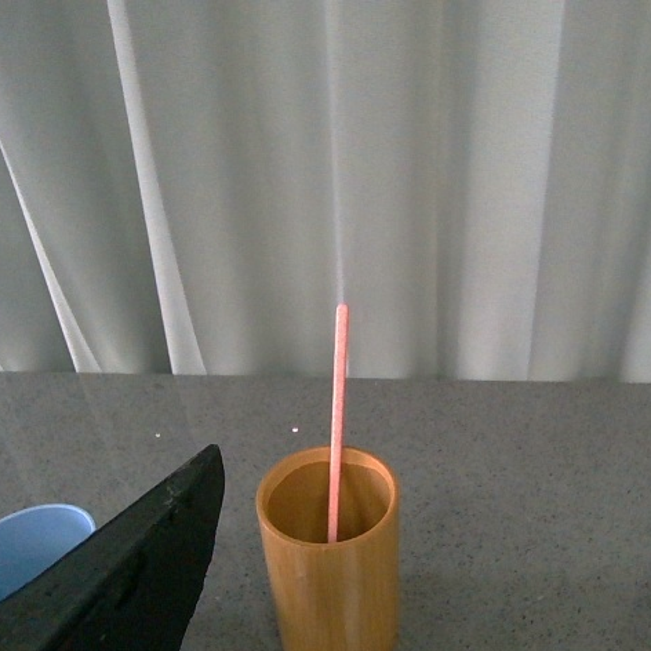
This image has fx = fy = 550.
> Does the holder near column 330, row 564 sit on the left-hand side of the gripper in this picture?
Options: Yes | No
Yes
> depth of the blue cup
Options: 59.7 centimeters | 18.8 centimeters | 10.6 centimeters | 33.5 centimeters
33.5 centimeters
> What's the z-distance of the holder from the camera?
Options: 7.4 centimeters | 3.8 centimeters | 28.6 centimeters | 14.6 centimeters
28.6 centimeters
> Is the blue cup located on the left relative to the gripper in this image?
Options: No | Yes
Yes
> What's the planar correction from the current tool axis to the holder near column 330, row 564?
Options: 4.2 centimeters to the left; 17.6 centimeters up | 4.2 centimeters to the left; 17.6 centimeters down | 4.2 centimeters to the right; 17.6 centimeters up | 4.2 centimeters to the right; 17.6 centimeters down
4.2 centimeters to the left; 17.6 centimeters down
